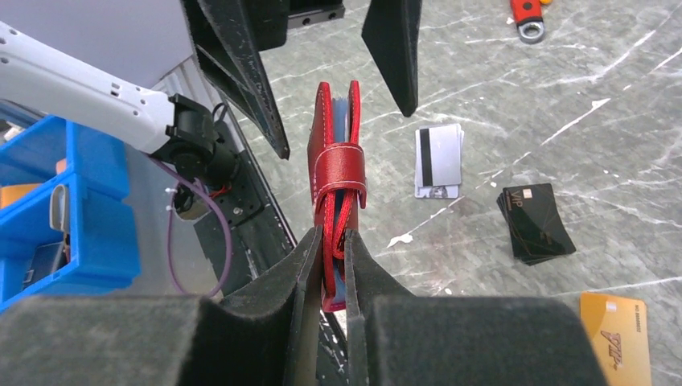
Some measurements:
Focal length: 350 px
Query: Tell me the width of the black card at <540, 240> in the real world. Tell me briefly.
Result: Something like 0.056 m.
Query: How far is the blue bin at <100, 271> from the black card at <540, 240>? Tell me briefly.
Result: About 0.572 m, straight-line.
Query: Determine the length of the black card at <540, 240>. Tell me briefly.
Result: close to 0.088 m
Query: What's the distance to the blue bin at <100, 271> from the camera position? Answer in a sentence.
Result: It's roughly 0.482 m from the lens.
